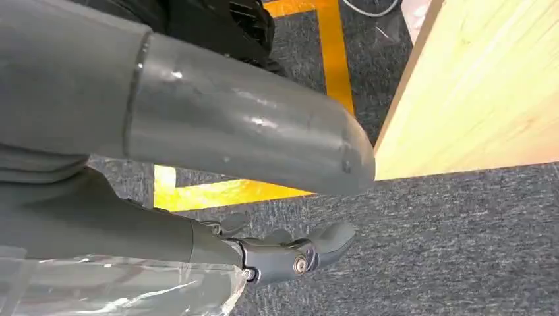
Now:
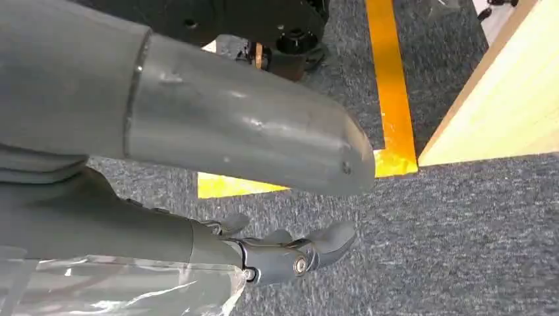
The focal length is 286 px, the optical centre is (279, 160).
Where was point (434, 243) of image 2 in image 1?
[377, 253]
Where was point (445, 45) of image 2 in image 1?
[387, 72]
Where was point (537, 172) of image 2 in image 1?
[462, 188]
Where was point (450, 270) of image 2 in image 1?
[391, 277]
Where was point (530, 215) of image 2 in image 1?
[457, 226]
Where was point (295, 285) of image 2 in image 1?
[249, 298]
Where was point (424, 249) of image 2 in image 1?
[369, 259]
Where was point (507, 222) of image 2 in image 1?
[438, 233]
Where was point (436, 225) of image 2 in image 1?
[378, 236]
